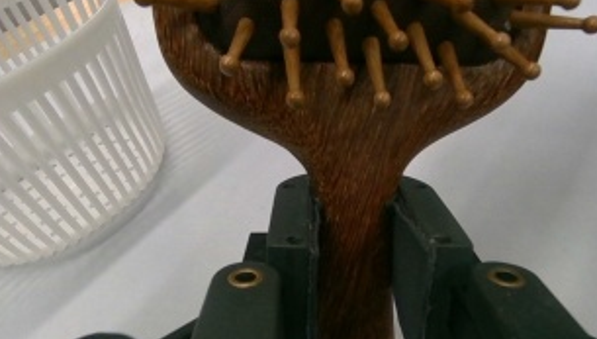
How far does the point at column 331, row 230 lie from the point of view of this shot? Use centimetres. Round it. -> roughly 9 centimetres
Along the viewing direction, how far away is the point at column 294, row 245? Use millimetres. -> roughly 74 millimetres
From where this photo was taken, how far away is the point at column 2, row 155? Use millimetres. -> roughly 165 millimetres
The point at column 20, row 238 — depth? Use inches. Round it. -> roughly 8 inches
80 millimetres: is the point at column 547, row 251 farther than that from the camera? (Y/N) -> Y
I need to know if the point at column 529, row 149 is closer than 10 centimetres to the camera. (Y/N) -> N
